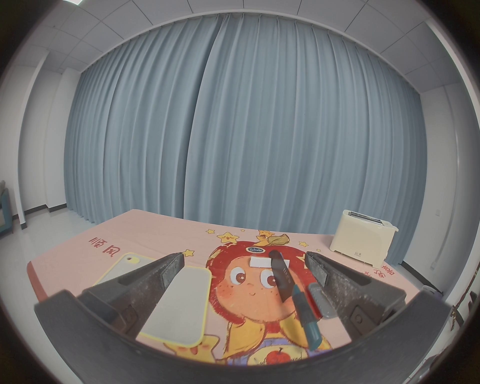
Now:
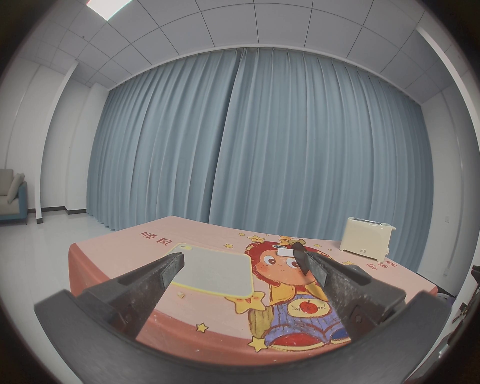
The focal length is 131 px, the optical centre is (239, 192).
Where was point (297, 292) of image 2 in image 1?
[266, 334]
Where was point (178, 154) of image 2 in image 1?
[147, 134]
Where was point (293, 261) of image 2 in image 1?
[270, 275]
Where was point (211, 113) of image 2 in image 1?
[183, 84]
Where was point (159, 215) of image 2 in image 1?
[132, 205]
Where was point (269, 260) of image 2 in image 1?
[237, 276]
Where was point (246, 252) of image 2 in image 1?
[208, 262]
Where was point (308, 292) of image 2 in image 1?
[282, 334]
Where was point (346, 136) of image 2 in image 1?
[340, 113]
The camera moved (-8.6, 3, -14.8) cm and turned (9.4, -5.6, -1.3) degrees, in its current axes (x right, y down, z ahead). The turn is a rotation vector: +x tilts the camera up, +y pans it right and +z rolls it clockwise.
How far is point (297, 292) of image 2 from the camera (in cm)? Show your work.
In image 1: (266, 334)
Lens distortion: too large to triangulate
Depth by eye ≈ 25.5 cm
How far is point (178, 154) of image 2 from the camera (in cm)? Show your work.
In image 1: (147, 134)
Lens distortion: too large to triangulate
Depth by eye ≈ 129.8 cm
